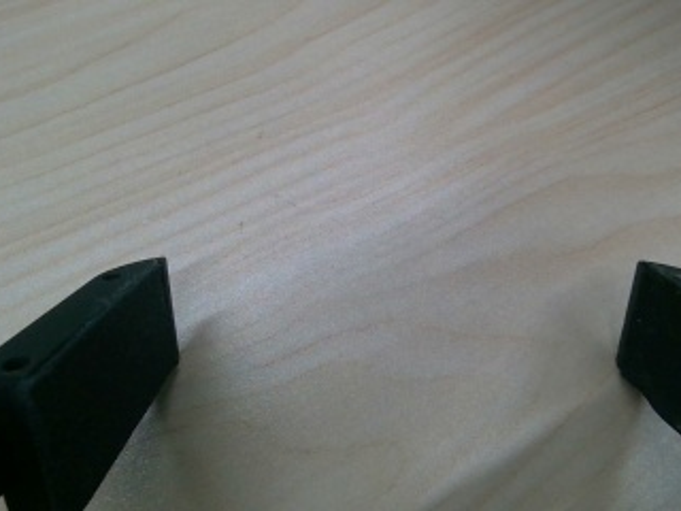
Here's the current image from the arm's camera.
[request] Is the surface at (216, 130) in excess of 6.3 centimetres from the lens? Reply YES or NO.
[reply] YES
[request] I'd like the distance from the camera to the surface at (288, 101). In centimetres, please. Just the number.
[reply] 13.0
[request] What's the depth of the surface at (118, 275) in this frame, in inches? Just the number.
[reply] 3.1
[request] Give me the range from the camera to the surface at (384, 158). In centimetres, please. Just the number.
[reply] 12.0
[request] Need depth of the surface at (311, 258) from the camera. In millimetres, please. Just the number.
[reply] 109
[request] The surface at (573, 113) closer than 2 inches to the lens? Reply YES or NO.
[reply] NO
